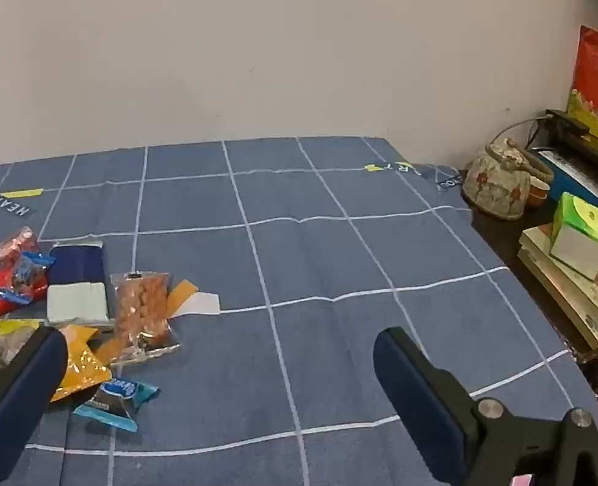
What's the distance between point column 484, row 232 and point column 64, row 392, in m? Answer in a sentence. Point column 64, row 392 lies at a distance from point column 484, row 232 of about 0.615 metres.
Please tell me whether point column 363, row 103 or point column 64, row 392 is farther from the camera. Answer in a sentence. Out of point column 363, row 103 and point column 64, row 392, the one further from the camera is point column 363, row 103.
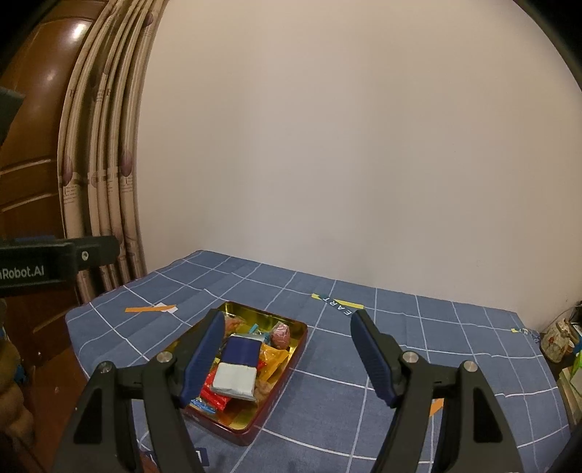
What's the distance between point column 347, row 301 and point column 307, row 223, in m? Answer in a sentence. Point column 307, row 223 lies at a distance from point column 347, row 301 of about 0.249 metres.
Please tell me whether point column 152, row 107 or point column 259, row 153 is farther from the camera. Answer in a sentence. Out of point column 152, row 107 and point column 259, row 153, the one further from the camera is point column 152, row 107.
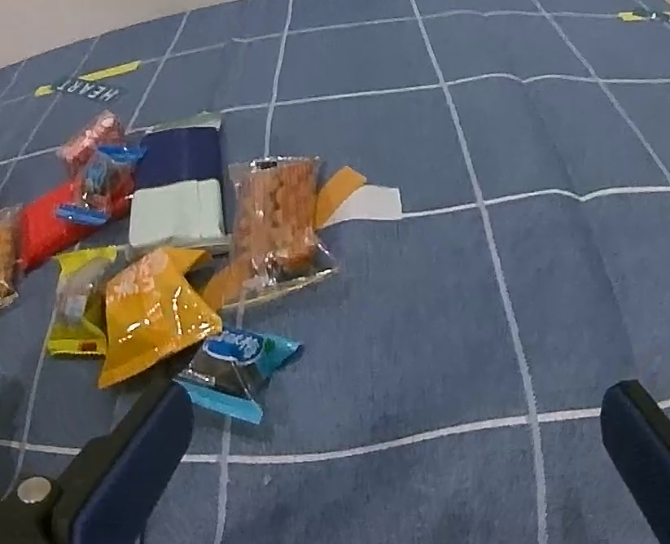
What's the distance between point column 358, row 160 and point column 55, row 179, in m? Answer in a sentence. Point column 55, row 179 lies at a distance from point column 358, row 160 of about 0.241 metres.
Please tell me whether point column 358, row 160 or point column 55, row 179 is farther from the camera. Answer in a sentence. Out of point column 358, row 160 and point column 55, row 179, the one further from the camera is point column 55, row 179.
